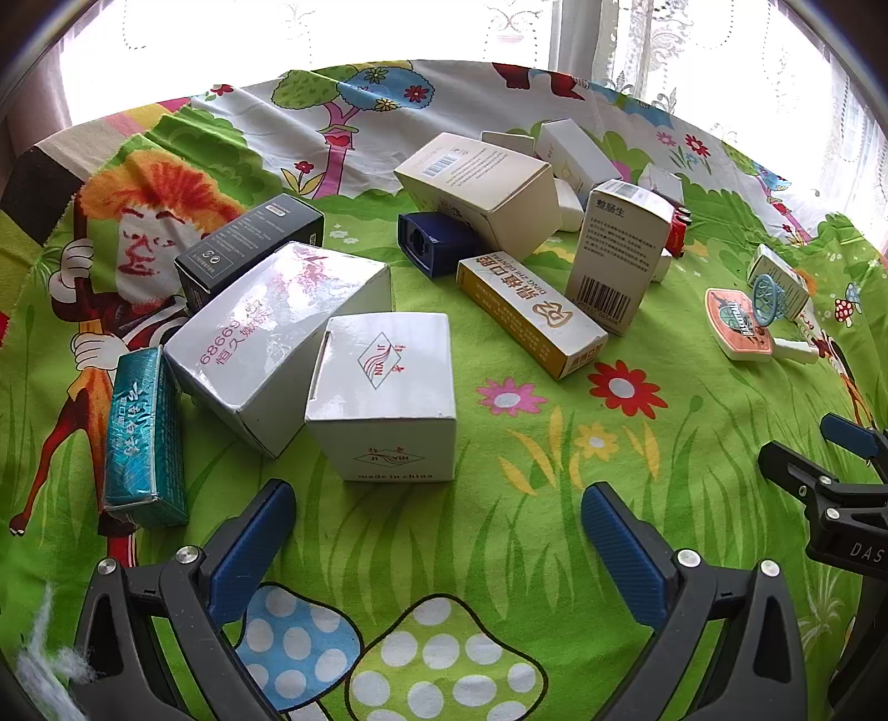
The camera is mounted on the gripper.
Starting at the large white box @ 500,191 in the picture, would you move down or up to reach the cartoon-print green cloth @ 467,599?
Down.
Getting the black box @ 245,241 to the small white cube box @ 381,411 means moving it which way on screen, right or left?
Right.
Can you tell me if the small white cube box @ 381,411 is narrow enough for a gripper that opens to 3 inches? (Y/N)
Y.
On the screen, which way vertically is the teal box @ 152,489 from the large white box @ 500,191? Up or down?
Down.
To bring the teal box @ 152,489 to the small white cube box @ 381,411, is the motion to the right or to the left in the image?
Right.
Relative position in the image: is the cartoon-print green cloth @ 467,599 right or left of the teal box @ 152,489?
Right.
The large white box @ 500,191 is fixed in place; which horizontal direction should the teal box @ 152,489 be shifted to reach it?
Right.
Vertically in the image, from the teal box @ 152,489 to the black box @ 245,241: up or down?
Up.
